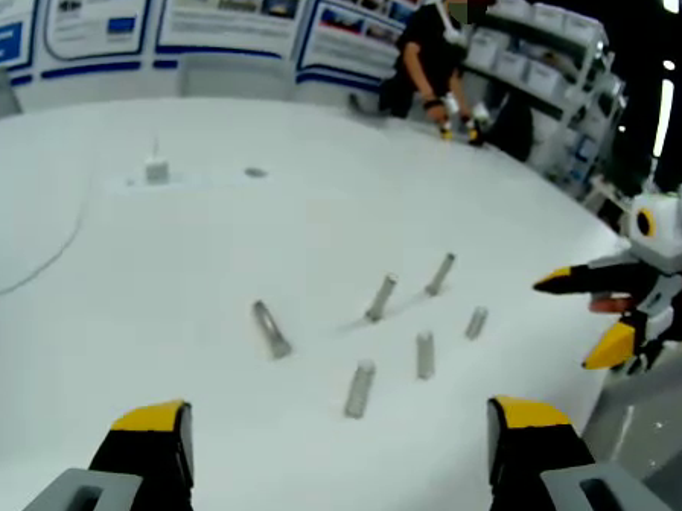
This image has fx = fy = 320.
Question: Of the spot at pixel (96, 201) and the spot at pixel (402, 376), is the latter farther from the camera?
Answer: no

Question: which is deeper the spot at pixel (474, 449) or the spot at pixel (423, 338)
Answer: the spot at pixel (423, 338)

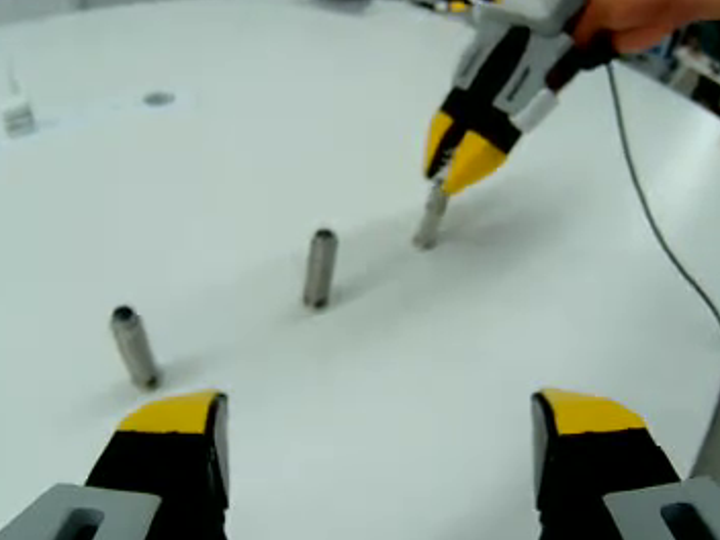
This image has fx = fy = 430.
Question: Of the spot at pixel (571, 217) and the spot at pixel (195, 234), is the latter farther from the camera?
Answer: no

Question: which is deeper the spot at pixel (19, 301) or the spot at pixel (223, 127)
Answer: the spot at pixel (223, 127)

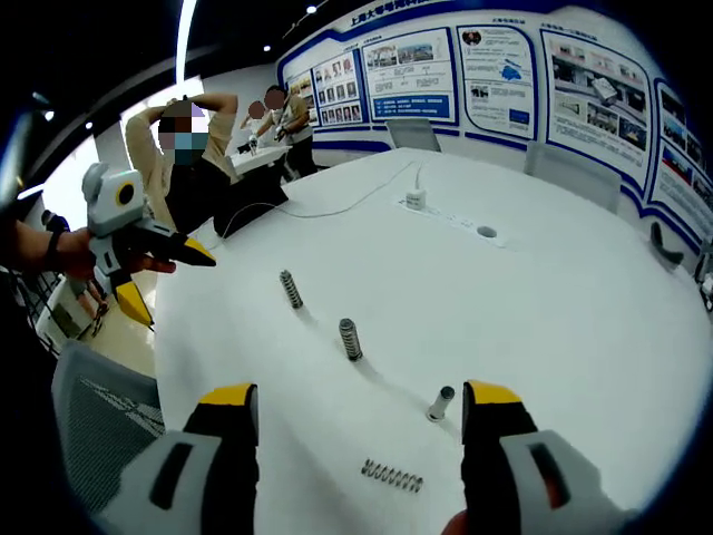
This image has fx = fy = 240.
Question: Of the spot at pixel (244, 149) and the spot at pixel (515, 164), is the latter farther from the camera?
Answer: no

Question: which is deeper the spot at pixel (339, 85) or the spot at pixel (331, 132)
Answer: the spot at pixel (331, 132)

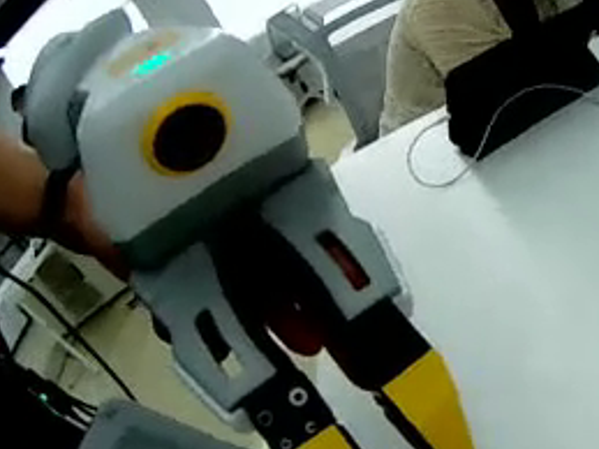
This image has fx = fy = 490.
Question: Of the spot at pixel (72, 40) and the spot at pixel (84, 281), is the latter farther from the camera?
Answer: yes

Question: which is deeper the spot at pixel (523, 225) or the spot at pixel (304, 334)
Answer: the spot at pixel (523, 225)

